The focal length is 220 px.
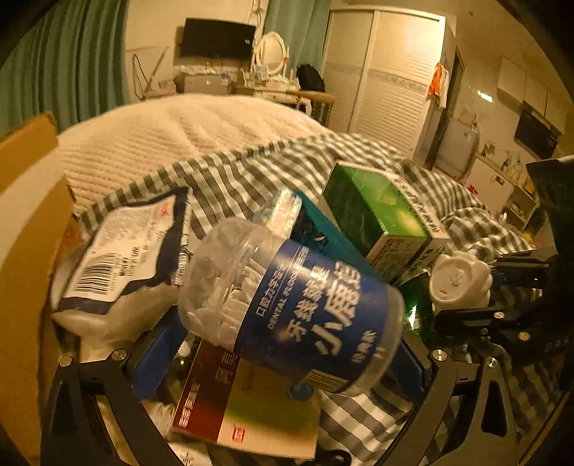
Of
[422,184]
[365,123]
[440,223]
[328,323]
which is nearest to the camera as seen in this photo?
[328,323]

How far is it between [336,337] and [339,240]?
0.077 m

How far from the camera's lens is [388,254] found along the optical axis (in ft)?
0.417

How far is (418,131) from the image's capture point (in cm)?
167.2

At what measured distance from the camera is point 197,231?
205 mm

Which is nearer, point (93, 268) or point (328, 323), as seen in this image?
point (328, 323)

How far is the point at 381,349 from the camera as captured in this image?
66 mm

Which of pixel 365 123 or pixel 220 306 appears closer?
pixel 220 306

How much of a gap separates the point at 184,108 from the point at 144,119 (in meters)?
0.087

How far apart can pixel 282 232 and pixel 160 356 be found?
94 mm

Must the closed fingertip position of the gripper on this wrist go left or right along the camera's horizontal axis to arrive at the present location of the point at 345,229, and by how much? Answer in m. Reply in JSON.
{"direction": "right", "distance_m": 0.048}

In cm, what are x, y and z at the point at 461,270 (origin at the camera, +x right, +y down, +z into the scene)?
(11.0, 1.4, 9.9)

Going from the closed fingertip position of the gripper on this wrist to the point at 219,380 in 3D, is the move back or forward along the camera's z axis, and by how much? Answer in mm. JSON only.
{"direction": "back", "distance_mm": 34}

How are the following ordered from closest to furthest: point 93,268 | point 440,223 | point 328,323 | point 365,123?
point 328,323 → point 93,268 → point 440,223 → point 365,123

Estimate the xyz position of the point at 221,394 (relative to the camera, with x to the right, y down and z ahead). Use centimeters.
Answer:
(-2.9, 7.5, 9.2)

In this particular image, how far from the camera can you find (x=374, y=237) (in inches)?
4.80

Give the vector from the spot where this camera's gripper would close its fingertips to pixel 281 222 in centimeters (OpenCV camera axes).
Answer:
(0.2, -5.0, 0.5)

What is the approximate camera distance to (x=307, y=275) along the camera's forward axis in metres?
0.075

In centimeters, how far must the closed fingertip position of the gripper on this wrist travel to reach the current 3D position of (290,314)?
6.3

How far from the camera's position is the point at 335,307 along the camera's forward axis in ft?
0.231

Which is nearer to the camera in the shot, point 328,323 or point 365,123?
point 328,323

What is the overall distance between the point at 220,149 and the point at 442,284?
30.9 cm

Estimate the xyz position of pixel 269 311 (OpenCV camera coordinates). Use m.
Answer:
(-0.003, 0.021, 0.070)

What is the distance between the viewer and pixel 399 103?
168.8cm

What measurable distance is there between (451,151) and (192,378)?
3.393 m

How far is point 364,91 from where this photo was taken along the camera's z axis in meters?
1.949

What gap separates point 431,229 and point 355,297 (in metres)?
0.106
